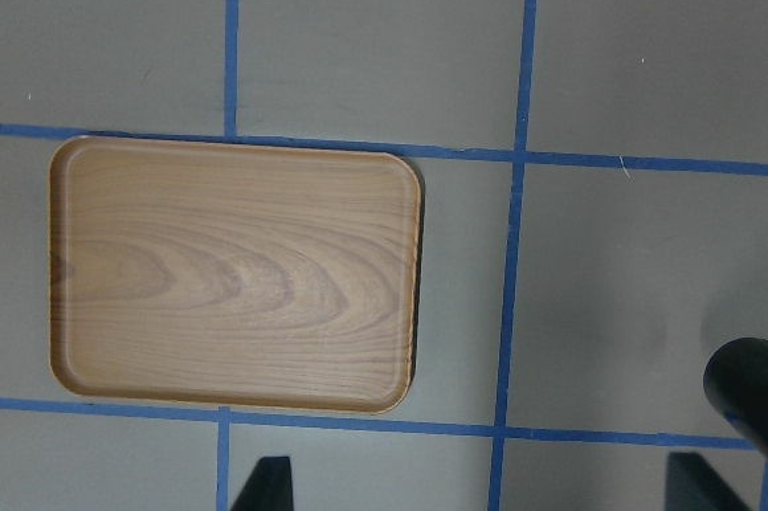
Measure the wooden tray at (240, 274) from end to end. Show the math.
True span ≈ 31.3 cm
Edges: (50, 263), (415, 285)
Span in pixels = √((415 − 50)² + (285 − 263)²) = 366 px
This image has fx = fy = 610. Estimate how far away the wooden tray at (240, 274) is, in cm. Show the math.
Distance from the camera = focal length × true span / span in pixels = 610 × 31.3 / 366 = 52.2 cm
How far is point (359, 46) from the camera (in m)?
0.508
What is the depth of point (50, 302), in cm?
52.7
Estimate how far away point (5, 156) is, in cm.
51.7
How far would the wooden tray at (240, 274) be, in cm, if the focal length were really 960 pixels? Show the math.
Distance from the camera = focal length × true span / span in pixels = 960 × 31.3 / 366 = 82.1 cm
